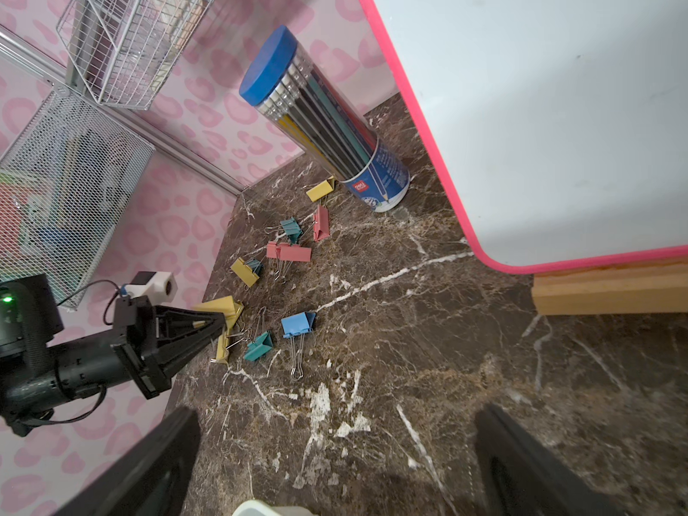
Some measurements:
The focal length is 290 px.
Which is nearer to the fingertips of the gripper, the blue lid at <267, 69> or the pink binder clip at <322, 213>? Looks like the blue lid.
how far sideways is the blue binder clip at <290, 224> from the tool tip Something like 0.077 m to the left.
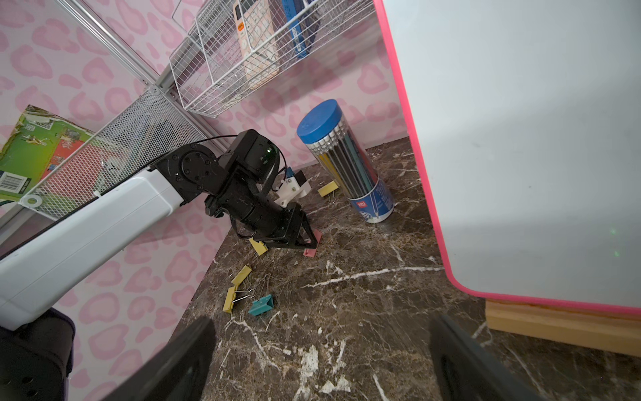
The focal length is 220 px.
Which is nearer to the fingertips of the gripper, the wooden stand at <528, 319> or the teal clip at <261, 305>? Looks like the wooden stand.
